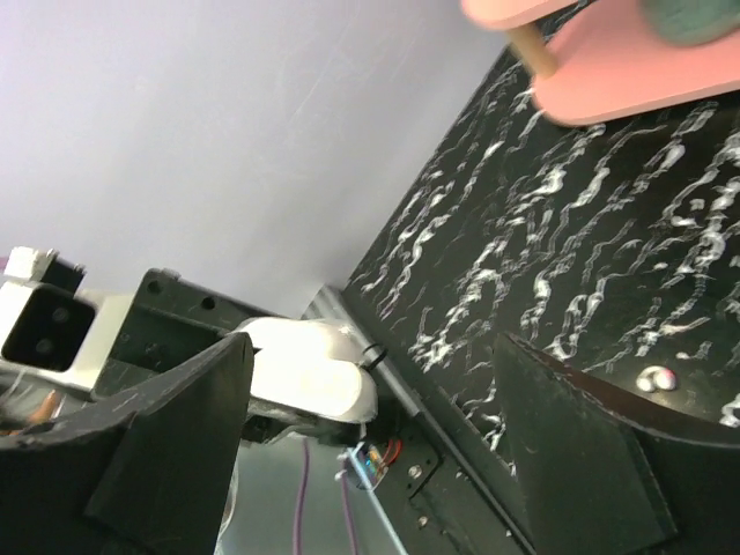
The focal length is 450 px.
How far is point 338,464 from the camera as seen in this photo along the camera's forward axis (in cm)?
65.2

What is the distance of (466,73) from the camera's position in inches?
29.11

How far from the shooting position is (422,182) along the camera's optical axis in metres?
0.743

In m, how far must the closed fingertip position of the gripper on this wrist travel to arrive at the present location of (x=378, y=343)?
0.536

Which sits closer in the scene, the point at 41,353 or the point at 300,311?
the point at 41,353

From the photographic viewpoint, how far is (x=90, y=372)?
25.6 centimetres

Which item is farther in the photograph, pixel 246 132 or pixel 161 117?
pixel 246 132

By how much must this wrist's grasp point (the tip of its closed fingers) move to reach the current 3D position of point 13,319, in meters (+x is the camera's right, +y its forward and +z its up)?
(-0.179, 0.075, 0.001)

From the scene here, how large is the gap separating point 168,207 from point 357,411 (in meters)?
0.574

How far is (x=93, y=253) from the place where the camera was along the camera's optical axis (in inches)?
25.37

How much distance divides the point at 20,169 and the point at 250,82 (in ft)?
1.010

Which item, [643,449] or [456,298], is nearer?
[643,449]

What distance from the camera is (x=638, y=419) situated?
0.250 ft

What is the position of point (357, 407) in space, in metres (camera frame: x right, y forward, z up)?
(-0.007, 0.188, -0.052)

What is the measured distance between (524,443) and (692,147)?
477 mm

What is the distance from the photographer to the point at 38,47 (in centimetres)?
50.7

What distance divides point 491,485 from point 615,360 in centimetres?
18.7

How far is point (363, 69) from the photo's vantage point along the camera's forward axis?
2.208ft

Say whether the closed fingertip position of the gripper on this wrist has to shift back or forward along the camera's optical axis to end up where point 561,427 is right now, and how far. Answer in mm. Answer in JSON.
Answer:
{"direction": "back", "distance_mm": 56}

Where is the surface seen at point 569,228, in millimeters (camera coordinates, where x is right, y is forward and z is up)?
(226, 523, 63)

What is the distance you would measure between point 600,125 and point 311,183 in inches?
16.51

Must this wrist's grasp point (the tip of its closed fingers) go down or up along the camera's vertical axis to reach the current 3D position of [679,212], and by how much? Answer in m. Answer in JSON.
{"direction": "up", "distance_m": 0.089}

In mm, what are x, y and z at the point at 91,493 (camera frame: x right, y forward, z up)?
(-41, 65, -31)

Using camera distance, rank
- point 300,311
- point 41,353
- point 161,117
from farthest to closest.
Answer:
point 300,311, point 161,117, point 41,353

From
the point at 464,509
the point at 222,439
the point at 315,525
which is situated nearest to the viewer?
the point at 222,439

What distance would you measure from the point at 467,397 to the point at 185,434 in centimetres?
48.5

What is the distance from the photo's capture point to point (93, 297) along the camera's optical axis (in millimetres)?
261
